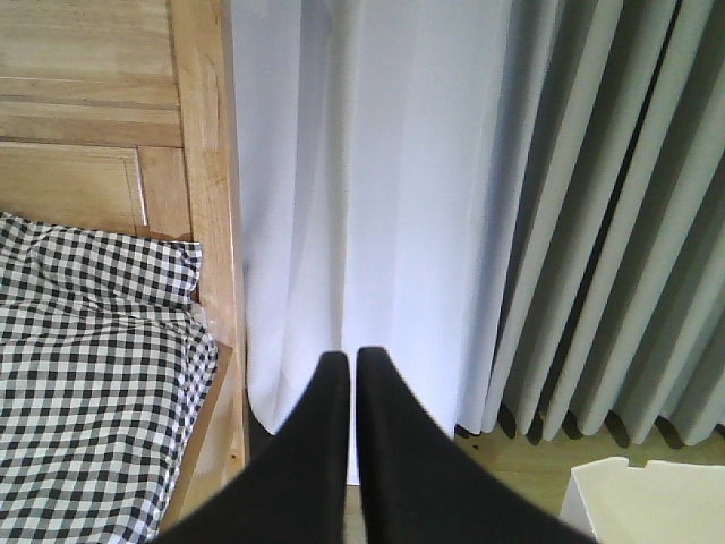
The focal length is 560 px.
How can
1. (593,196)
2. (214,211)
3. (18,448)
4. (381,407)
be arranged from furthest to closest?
(593,196)
(214,211)
(18,448)
(381,407)

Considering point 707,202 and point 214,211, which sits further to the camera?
point 707,202

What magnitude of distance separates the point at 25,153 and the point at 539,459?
46.80 inches

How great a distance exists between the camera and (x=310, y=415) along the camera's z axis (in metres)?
0.089

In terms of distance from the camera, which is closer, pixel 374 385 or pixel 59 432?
pixel 374 385

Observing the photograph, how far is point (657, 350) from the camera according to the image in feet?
4.000

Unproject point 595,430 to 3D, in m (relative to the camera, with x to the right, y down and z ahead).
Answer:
(0.566, 0.419, 1.315)

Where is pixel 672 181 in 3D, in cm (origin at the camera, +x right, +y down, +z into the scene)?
(58.0, -12.2, 102.3)

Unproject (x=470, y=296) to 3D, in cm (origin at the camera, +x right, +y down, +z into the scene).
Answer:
(20.9, 8.2, 98.1)

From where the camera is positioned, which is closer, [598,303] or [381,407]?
[381,407]

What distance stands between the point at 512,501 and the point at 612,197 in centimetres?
106.7

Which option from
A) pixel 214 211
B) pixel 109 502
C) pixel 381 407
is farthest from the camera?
pixel 214 211

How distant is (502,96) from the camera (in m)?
0.925

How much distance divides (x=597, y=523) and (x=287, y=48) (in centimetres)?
79.4

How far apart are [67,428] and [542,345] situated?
2.998 ft

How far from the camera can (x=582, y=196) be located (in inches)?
41.15

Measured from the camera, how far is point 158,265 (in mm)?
832

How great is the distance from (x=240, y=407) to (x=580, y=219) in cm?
71.1

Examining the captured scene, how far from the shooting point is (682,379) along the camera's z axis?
1.281 m

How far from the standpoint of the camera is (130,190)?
821mm

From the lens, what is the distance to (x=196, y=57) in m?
0.722

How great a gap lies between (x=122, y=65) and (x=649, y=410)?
1.249 metres

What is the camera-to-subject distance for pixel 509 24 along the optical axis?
81.3 centimetres
